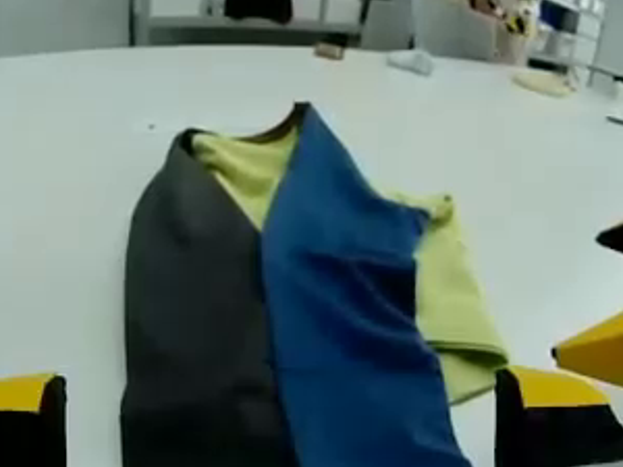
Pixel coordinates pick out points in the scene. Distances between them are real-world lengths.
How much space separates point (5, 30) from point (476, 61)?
2.48 metres

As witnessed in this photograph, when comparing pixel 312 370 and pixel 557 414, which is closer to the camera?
pixel 557 414

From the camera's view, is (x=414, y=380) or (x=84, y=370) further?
(x=414, y=380)

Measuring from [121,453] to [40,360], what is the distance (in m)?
0.08

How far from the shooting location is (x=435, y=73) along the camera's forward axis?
111.7 cm

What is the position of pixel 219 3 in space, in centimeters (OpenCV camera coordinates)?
(-46.3, -115.7, 197.6)

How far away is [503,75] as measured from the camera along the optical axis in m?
1.33

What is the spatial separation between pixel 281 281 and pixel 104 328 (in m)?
0.12

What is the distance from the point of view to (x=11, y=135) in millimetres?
456

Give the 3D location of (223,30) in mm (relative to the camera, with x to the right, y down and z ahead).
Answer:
(-524, -1208, 2398)

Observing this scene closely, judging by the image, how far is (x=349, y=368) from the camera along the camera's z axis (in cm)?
24.8

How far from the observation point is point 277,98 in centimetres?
69.5

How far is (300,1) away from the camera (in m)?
2.17

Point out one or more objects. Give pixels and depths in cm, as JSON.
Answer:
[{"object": "garment", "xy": [291, 328], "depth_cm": 25.9}]

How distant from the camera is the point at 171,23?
1859 mm

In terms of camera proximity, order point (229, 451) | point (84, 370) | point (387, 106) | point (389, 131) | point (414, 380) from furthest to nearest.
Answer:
1. point (387, 106)
2. point (389, 131)
3. point (414, 380)
4. point (84, 370)
5. point (229, 451)

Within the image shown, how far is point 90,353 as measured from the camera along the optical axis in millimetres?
229

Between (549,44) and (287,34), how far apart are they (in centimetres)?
253.6
